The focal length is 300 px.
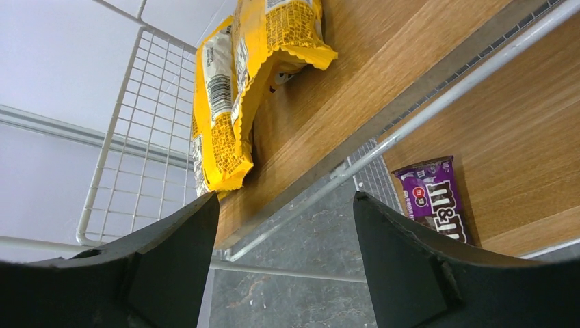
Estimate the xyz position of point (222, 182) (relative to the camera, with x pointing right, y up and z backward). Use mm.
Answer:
(-34, -9, -151)

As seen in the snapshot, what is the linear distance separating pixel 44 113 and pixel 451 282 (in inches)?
32.08

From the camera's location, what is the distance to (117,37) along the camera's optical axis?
434mm

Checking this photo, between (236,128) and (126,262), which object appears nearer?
(126,262)

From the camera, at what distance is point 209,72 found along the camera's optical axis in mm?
175

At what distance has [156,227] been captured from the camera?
9.8 centimetres

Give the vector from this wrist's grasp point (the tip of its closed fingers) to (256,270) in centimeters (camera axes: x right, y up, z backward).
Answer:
(-1.9, -5.0, -3.6)

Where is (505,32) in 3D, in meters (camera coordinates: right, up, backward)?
(0.055, 0.034, -0.075)

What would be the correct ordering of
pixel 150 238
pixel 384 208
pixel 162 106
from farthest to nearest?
pixel 162 106 → pixel 384 208 → pixel 150 238

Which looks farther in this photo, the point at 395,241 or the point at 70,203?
the point at 70,203

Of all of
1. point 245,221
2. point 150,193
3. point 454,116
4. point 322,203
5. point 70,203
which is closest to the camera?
point 245,221

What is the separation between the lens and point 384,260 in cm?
10.2

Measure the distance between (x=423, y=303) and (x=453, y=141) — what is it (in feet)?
0.953

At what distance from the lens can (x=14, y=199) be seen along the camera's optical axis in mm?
596

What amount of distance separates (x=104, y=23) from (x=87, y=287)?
0.475 m

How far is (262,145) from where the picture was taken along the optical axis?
152 millimetres

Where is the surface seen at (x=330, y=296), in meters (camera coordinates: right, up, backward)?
(0.058, -0.186, -0.414)

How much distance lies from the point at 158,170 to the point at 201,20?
506 mm

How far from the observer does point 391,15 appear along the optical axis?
10.1 cm

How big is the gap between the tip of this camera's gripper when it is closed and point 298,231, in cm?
37.1

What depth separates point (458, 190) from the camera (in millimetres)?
291

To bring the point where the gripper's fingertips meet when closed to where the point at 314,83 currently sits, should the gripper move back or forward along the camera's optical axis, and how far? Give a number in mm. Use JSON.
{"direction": "back", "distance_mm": 21}

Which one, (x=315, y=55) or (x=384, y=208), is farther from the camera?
(x=384, y=208)

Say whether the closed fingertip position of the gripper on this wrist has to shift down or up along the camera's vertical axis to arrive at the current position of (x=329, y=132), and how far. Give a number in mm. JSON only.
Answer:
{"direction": "up", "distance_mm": 29}

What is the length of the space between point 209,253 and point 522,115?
0.986ft

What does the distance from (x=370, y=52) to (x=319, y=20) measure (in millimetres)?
31

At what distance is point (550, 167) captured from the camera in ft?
0.802
